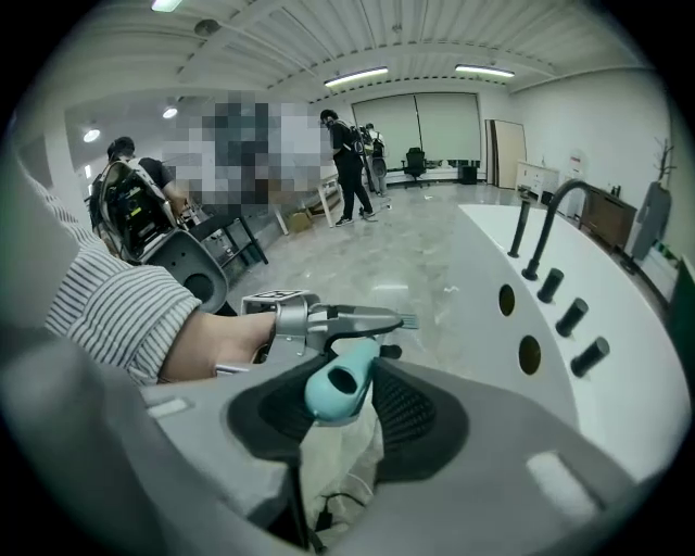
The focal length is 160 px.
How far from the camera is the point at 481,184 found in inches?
138.68

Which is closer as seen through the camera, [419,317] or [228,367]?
[228,367]

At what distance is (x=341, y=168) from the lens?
2.044m

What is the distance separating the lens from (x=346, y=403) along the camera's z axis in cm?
7.5

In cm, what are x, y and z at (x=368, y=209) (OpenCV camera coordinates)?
(32.4, -110.1, 255.9)

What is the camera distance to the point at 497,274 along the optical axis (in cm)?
47.4

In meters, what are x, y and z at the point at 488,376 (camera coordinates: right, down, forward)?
(0.540, 0.388, 0.461)

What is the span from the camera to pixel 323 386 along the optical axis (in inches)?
3.10

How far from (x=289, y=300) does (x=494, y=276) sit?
0.695 meters

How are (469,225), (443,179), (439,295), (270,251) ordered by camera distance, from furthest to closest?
(443,179) → (270,251) → (439,295) → (469,225)

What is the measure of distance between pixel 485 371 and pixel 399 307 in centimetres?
63.9

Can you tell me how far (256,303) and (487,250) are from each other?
0.785 m

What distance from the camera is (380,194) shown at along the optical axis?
361.1 cm

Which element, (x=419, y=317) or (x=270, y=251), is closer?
(x=419, y=317)

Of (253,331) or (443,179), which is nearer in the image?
(253,331)

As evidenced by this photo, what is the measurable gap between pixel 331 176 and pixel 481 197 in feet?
9.969

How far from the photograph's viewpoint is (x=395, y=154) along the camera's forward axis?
3998 millimetres

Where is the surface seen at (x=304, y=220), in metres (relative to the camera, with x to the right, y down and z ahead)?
(-0.766, -0.958, 2.704)

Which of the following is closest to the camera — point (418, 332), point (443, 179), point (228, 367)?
point (228, 367)

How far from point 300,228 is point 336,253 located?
1290 mm

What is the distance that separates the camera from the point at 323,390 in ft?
0.252

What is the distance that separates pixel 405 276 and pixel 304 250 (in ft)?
4.508

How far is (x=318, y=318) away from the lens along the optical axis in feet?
0.587
